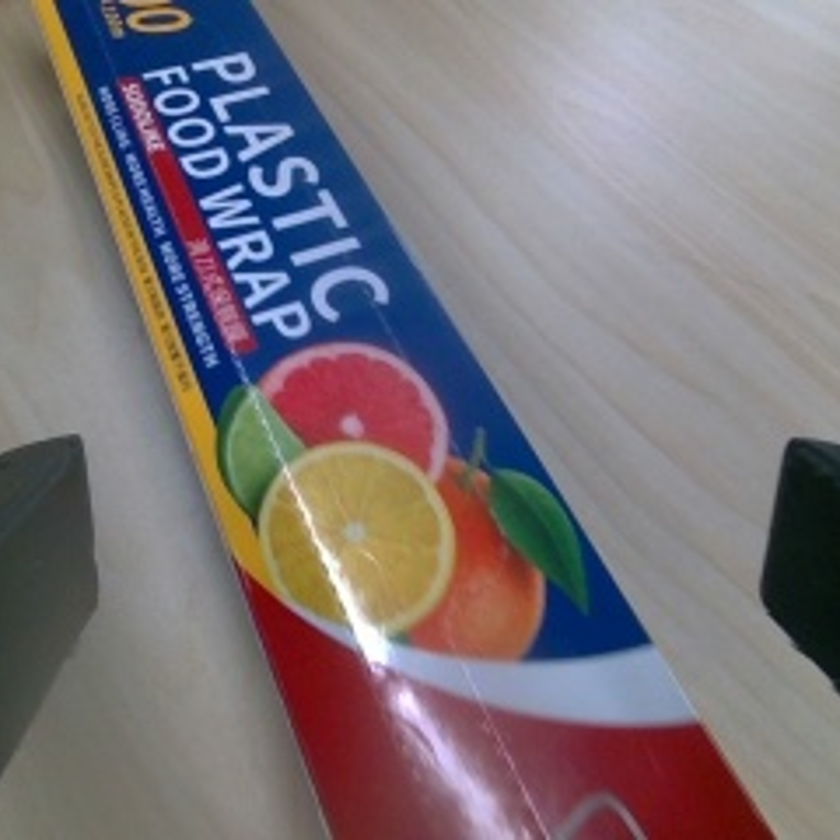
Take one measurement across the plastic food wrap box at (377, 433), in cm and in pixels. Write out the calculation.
Physical span: about 5.2 cm
Edges: (222, 529), (478, 371)
Span in the image = sqrt((478 - 222)^2 + (529 - 371)^2) = 301 px
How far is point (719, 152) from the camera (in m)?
0.23
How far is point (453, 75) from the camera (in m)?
0.26
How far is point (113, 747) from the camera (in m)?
0.15
